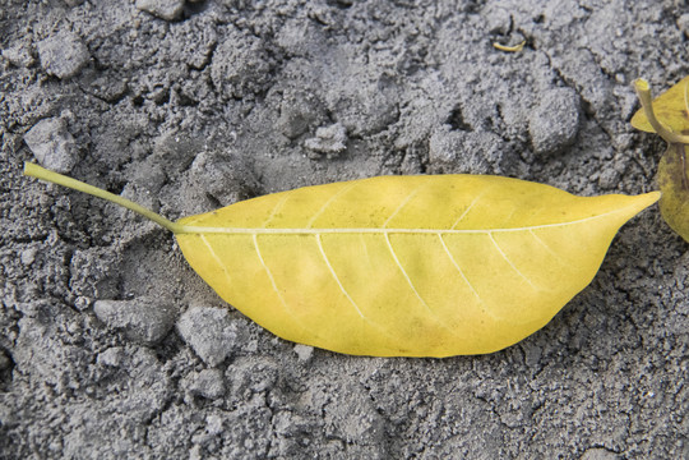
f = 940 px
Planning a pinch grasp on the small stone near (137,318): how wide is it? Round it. ~1 centimetre
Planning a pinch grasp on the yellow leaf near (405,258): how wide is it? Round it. ~5 centimetres
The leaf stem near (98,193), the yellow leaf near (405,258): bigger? the yellow leaf
